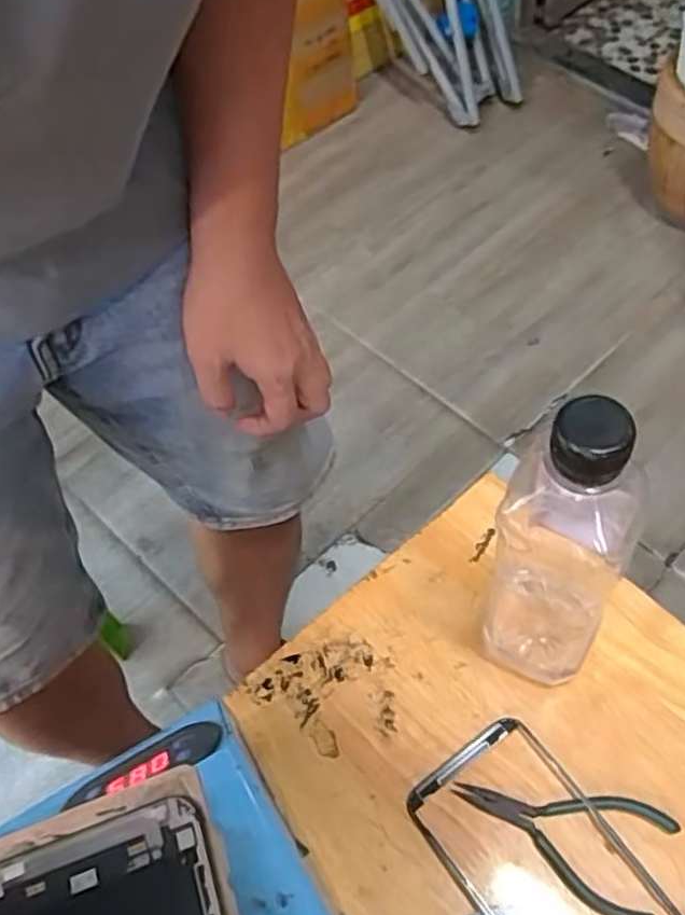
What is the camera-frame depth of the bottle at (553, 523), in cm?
35.5
